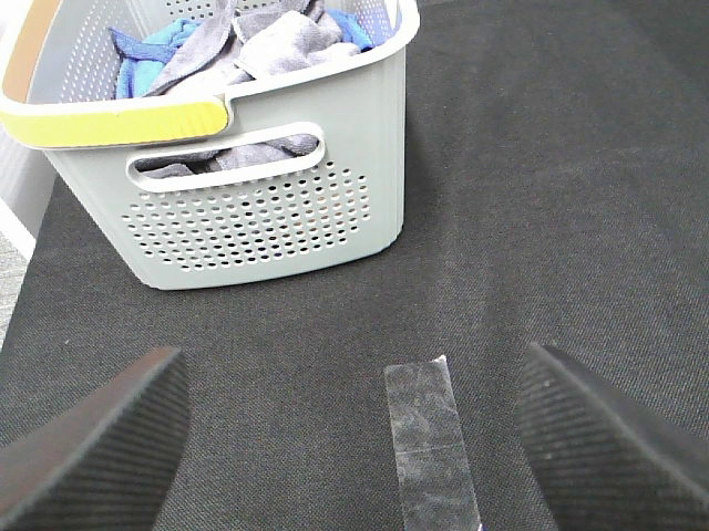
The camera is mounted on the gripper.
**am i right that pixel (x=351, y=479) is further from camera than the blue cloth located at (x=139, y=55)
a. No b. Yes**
a.

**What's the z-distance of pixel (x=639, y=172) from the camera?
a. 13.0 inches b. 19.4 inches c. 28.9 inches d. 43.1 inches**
b.

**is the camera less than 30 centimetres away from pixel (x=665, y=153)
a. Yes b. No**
b.

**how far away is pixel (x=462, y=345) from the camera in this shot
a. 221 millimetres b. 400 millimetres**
b.

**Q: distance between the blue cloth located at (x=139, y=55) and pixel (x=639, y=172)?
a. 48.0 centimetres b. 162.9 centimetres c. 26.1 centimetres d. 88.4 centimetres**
a.

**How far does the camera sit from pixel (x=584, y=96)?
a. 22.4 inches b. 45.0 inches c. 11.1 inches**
a.

